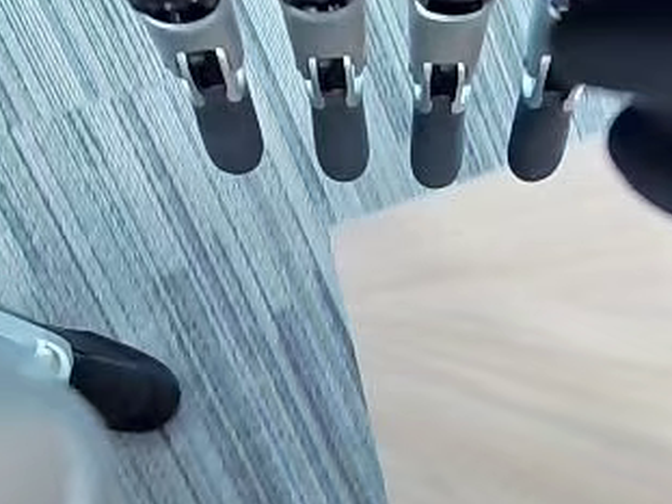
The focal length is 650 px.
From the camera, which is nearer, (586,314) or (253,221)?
(586,314)

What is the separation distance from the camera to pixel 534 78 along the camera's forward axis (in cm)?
12.0

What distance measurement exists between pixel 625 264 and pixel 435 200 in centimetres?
16.4

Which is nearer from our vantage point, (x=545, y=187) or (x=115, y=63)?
(x=545, y=187)

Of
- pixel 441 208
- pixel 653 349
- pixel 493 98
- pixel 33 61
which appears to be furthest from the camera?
pixel 493 98

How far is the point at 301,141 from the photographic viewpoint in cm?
66.4

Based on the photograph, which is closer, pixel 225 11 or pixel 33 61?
pixel 225 11

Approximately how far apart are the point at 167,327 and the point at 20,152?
18.3 centimetres

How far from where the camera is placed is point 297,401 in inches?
25.18

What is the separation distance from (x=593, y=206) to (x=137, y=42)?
1.518 feet

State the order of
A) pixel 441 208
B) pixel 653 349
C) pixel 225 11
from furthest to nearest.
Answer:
pixel 441 208
pixel 653 349
pixel 225 11

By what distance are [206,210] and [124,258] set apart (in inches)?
3.26

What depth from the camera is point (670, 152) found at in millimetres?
50

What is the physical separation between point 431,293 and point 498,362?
80 mm

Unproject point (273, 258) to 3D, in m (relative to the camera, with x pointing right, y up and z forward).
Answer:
(-0.058, -0.007, 0.644)

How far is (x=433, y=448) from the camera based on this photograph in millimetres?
501

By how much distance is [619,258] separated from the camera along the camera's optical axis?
283mm

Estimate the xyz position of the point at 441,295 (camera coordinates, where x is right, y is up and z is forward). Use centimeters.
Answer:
(7.3, -2.9, 43.9)

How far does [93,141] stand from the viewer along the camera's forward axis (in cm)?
59.5

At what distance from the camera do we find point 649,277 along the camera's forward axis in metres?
0.269

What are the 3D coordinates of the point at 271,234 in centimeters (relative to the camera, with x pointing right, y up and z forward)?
(-6.0, 1.6, 64.5)

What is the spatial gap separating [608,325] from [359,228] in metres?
0.274

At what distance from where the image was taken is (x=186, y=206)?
0.618 metres
